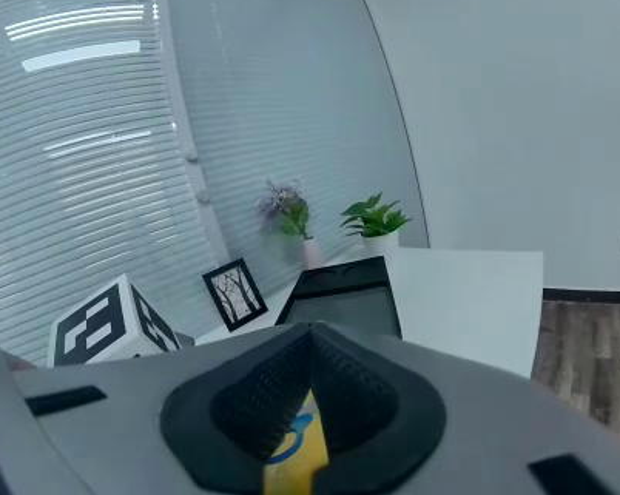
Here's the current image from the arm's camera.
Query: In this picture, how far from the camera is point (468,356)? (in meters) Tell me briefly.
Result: The depth of point (468,356) is 0.301 m.
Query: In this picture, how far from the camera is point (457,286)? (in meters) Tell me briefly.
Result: The depth of point (457,286) is 0.465 m.
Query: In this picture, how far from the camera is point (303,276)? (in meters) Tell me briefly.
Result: The depth of point (303,276) is 0.576 m.
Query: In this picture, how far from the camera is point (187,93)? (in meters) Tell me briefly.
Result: The depth of point (187,93) is 0.506 m.
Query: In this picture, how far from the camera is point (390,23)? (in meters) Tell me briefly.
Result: The depth of point (390,23) is 0.924 m.
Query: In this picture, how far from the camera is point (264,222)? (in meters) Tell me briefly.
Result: The depth of point (264,222) is 0.688 m.
